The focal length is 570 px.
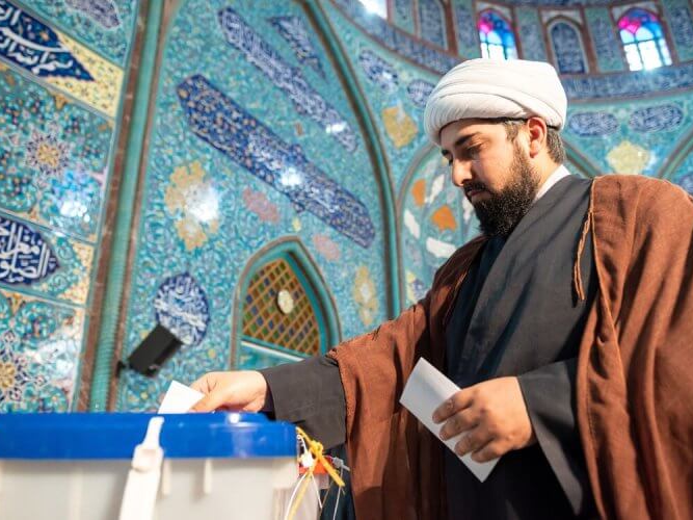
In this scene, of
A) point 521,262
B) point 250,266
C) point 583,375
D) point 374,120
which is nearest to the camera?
point 583,375

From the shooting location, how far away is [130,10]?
10.4 feet

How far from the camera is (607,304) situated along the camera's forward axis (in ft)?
2.76

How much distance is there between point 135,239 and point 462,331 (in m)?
2.09

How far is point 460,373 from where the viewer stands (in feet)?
3.33

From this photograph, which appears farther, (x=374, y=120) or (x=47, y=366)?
(x=374, y=120)

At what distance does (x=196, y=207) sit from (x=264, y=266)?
69cm

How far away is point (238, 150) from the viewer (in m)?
3.63

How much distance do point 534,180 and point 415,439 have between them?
22.5 inches

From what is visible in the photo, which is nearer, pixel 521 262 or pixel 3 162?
pixel 521 262

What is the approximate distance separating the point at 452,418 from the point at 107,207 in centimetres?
239

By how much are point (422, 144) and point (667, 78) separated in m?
3.72

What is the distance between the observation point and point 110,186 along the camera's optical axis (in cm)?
277

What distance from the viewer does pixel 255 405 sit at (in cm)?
94

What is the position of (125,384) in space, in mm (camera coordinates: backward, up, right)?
(-2578, -555, -989)

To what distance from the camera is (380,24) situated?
566 cm

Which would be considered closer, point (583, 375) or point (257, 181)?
point (583, 375)

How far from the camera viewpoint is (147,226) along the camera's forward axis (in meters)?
2.86

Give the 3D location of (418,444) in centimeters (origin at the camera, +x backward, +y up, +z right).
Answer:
(-109, -35, 14)

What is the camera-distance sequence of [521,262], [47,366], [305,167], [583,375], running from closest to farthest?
[583,375], [521,262], [47,366], [305,167]

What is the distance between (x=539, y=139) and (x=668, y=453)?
70 cm

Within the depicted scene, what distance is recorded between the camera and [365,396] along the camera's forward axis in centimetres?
108

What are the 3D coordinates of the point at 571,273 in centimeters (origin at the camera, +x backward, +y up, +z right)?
(-93, -2, 37)
